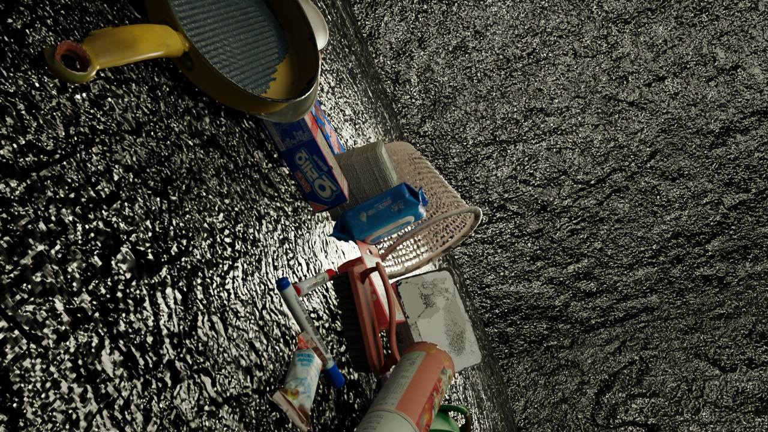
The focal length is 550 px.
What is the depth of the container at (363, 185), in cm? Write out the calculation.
Edges: (329, 211), (398, 181)
Physical size parallel to the image plane ≈ 12.2 cm
Size in the image = √((398 − 329)² + (211 − 181)²) = 75 px
Distance from the camera = focal length × physical size / size in the image = 550 × 12.2 / 75 = 89.5 cm
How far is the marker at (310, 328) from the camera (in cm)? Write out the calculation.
Edges: (282, 277), (343, 386)
Physical size parallel to the image plane ≈ 13.4 cm
Size in the image = √((343 − 282)² + (386 − 277)²) = 125 px
Distance from the camera = focal length × physical size / size in the image = 550 × 13.4 / 125 = 59.0 cm
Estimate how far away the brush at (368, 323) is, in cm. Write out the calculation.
Edges: (355, 258), (383, 374)
Physical size parallel to the image plane ≈ 15.4 cm
Size in the image = √((383 − 355)² + (374 − 258)²) = 119 px
Distance from the camera = focal length × physical size / size in the image = 550 × 15.4 / 119 = 71.2 cm
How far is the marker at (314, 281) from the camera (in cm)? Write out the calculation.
Edges: (295, 291), (336, 273)
Physical size parallel to the image plane ≈ 5.3 cm
Size in the image = √((336 − 295)² + (291 − 273)²) = 45 px
Distance from the camera = focal length × physical size / size in the image = 550 × 5.3 / 45 = 64.8 cm
